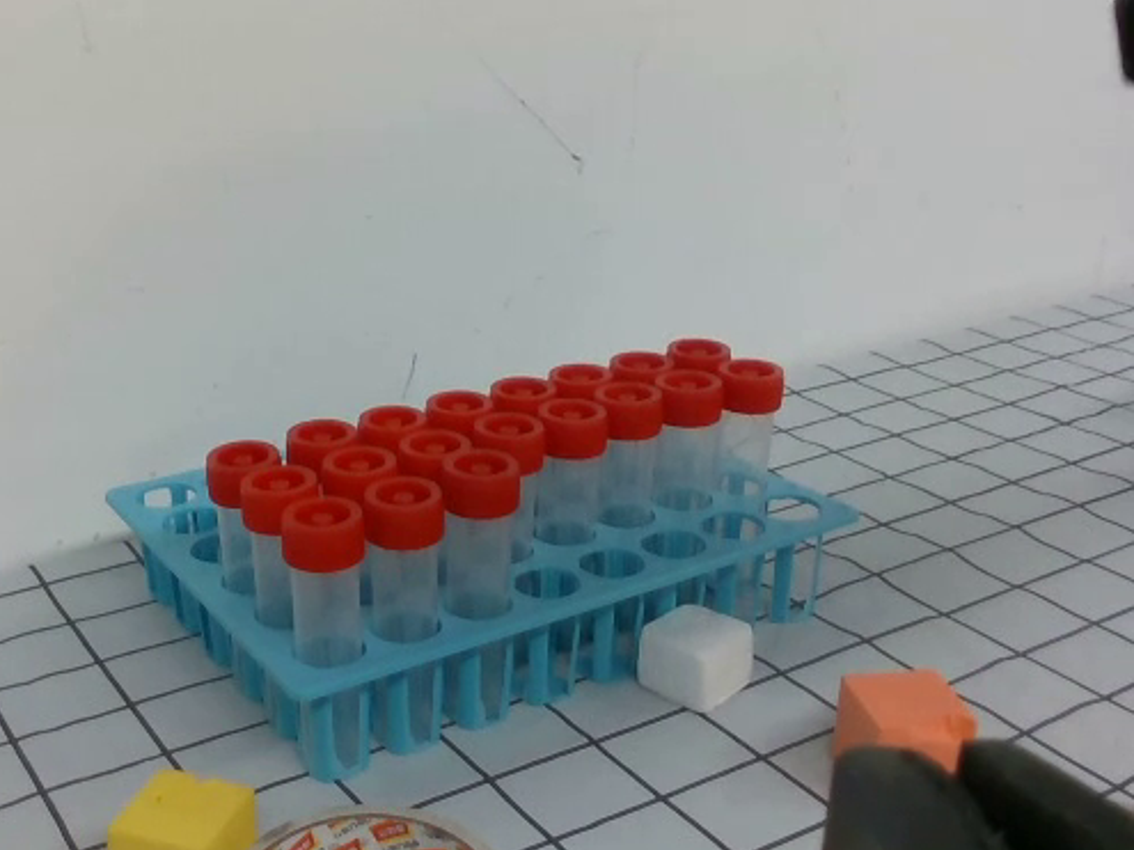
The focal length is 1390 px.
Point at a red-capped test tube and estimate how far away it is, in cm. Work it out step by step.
Position in the image: (234, 459)
Edges: (220, 565), (247, 440)
Apparent size = sqrt((247 - 220)^2 + (565 - 440)^2) = 128 px
Real size ≈ 5.2 cm
Distance from the camera = focal length * real size / apparent size = 1390 * 5.2 / 128 = 56.5 cm
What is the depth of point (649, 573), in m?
0.579
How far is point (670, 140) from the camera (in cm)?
85.4
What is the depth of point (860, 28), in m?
0.907
